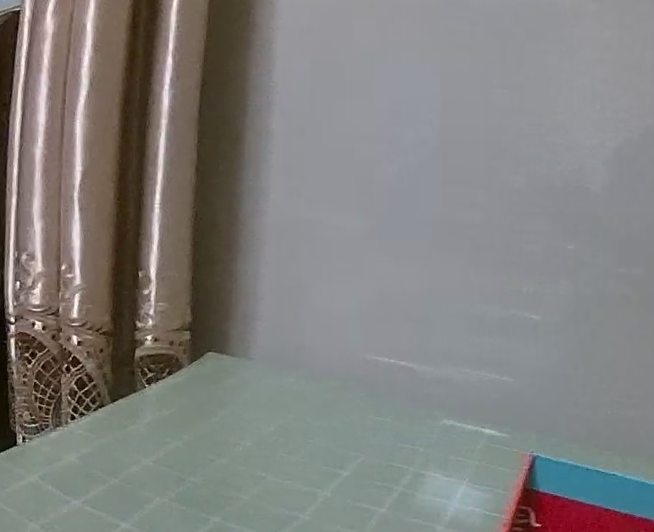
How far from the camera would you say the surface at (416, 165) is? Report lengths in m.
0.585 m
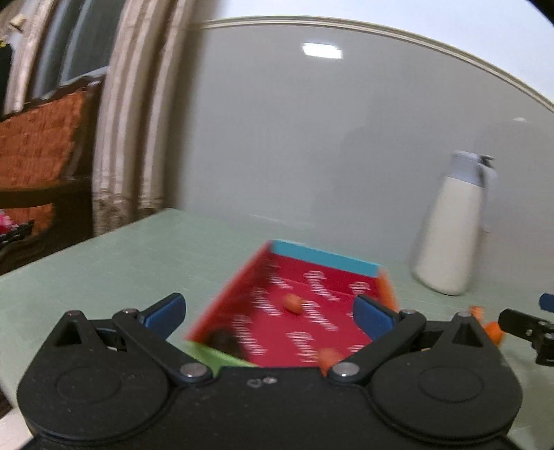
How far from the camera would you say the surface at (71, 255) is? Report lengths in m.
0.319 m
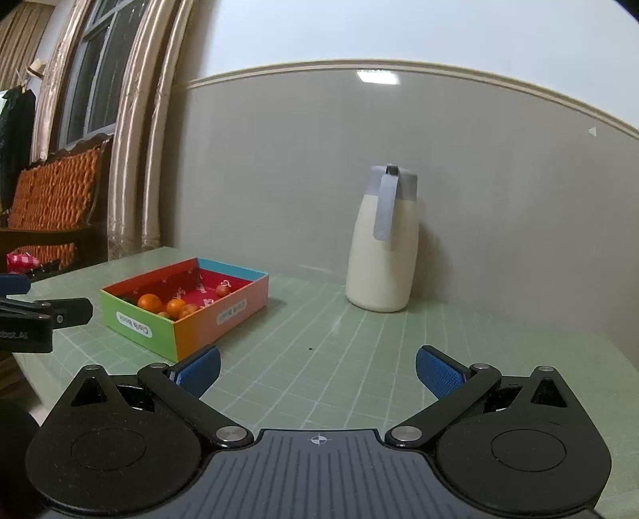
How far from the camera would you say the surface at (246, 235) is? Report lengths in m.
0.795 m
